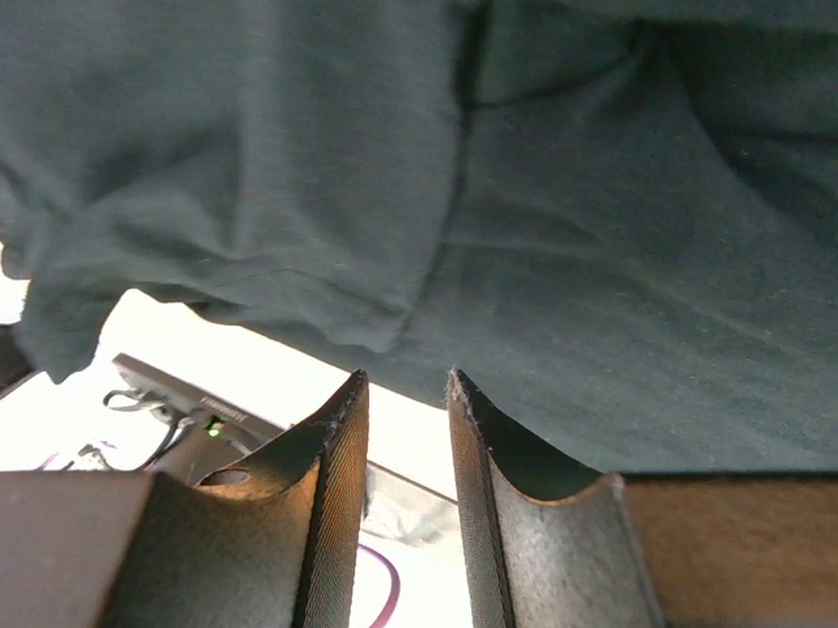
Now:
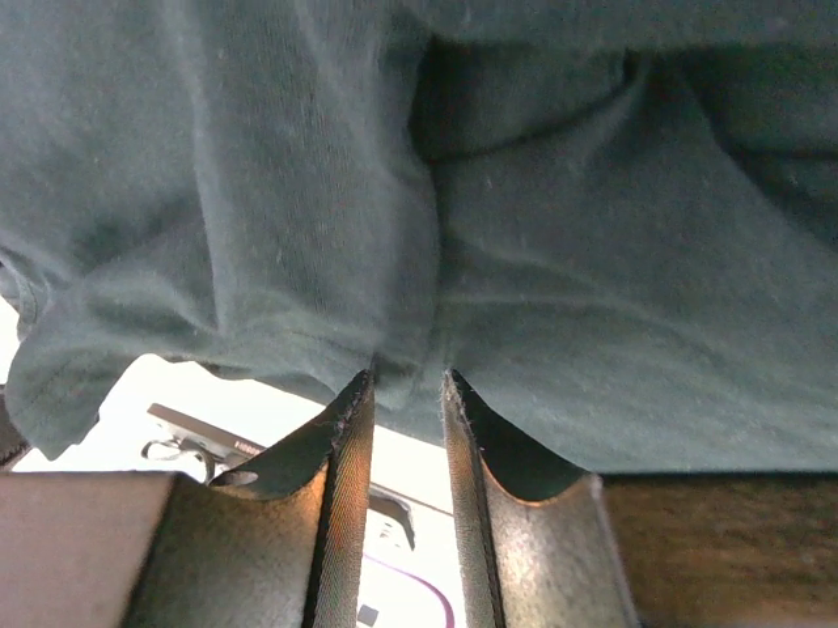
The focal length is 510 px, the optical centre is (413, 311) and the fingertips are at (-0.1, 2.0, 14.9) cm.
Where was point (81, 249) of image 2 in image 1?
[94, 173]
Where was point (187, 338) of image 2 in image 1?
[193, 265]
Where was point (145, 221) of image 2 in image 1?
[169, 149]
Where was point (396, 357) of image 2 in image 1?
[389, 300]
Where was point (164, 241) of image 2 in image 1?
[190, 165]
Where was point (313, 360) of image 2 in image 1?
[309, 301]
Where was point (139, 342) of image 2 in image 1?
[149, 263]
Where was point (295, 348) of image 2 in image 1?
[293, 288]
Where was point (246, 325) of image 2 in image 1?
[261, 251]
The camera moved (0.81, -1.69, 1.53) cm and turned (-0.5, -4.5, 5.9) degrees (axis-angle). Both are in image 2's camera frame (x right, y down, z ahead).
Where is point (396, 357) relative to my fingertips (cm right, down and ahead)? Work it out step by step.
Match in image 1: (389, 300)
Lens distortion: small
Without the rotation = (389, 300) rotated by (0.5, 4.5, -5.9) degrees = (428, 296)
Disparity in y = 296 - 357 = -61 px
Pixels from centre = 296 - 311 = -15 px
Depth = (focal length * move down - pixels from centre * move ahead) / disparity = (510 * (-1.69) - (-15) * 1.53) / (-61) = (-861.9 - (-22.95)) / (-61) = -838.95 / (-61) = 13.8 cm
Right of the camera = (x - centre x) * depth / focal length = (396 - 413) * 13.8 / 510 = -0.5 cm
Down from the camera = (y - centre y) * depth / focal length = (357 - 311) * 13.8 / 510 = 1.2 cm
From the fingertips = (right, down, depth) - fingertips = (-0.5, 1.2, 13.8) - (-0.1, 2.0, 14.9) = (-0.4, -0.8, -1.1) cm
Would the fingertips close on that exact spot? maybe
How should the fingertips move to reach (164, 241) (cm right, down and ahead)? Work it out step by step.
Match in image 1: (190, 165)
Lens distortion: small
Without the rotation = (190, 165) rotated by (0.5, 4.5, -5.9) degrees = (222, 186)
Disparity in x = 222 - 164 = 58 px
Pixels from centre = 222 - 413 = -191 px
Depth = (focal length * move right - pixels from centre * move ahead) / disparity = (510 * 0.81 - (-191) * 1.53) / 58 = (413.1 - (-292.23)) / 58 = 705.33 / 58 = 12.2 cm
Right of the camera = (x - centre x) * depth / focal length = (164 - 413) * 12.2 / 510 = -6.0 cm
Down from the camera = (y - centre y) * depth / focal length = (241 - 311) * 12.2 / 510 = -1.7 cm
From the fingertips = (right, down, depth) - fingertips = (-6.0, -1.7, 12.2) - (-0.1, 2.0, 14.9) = (-5.9, -3.7, -2.7) cm
Would the fingertips close on that exact spot? no
